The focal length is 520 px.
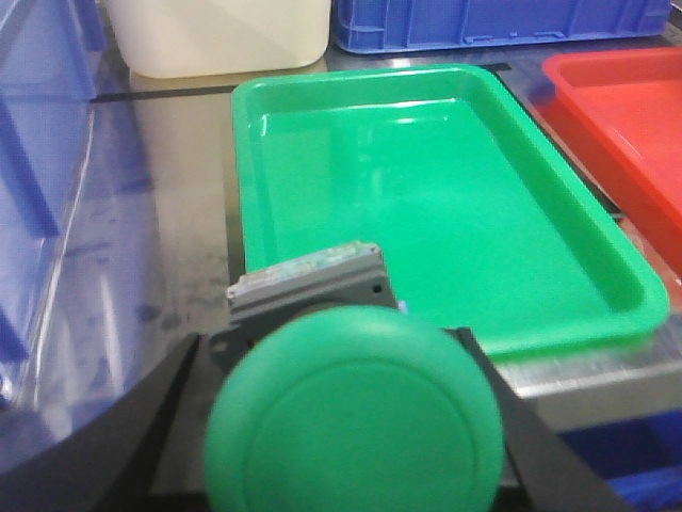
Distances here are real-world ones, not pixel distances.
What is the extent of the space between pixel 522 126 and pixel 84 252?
1.213ft

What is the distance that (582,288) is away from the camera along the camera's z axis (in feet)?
1.203

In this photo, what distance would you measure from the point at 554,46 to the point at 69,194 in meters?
0.560

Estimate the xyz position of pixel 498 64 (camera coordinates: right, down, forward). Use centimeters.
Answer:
(19.8, -19.4, 60.4)

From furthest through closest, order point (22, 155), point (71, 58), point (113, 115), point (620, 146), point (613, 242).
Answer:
point (113, 115) → point (71, 58) → point (620, 146) → point (613, 242) → point (22, 155)

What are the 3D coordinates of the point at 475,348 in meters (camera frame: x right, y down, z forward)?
(0.031, 0.024, 0.109)

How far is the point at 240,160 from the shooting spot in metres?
0.419

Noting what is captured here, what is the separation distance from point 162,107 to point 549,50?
45.1cm

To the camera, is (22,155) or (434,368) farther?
(22,155)

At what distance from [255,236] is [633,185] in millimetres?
314

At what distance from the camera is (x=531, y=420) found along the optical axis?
0.085m

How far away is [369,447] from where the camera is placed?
0.070 meters

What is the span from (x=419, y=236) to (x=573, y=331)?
0.429 ft

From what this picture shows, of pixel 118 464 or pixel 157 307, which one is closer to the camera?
pixel 118 464

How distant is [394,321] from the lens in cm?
7.6

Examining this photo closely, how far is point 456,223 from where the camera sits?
1.352 feet

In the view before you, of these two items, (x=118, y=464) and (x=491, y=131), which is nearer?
(x=118, y=464)

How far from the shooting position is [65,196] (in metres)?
0.421

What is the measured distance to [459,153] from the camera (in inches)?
18.82

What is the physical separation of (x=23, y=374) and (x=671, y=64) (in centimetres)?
66.1

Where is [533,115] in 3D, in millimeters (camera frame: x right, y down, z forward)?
(209, -119, 529)

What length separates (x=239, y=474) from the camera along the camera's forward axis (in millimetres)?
70

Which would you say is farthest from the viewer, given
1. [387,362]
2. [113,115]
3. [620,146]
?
[113,115]
